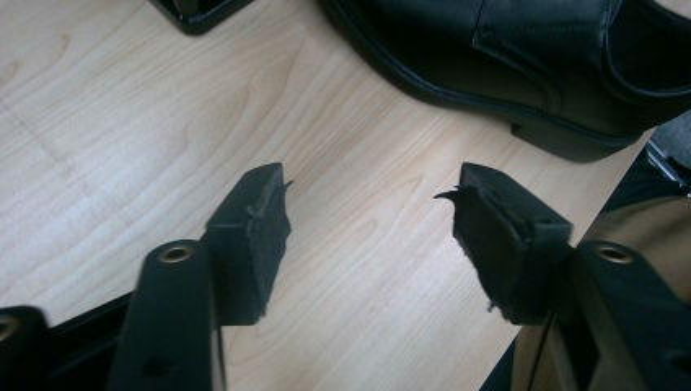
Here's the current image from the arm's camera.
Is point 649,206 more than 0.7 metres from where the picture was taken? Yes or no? no
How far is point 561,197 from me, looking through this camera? It's roughly 0.28 metres from the lens.
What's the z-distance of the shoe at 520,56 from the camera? It's roughly 0.23 metres from the lens.
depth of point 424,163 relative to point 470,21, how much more Looks like 0.04 metres.
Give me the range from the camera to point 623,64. About 0.22 metres.
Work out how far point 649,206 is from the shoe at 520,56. It comes to 0.25 metres.
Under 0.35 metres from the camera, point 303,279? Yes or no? yes
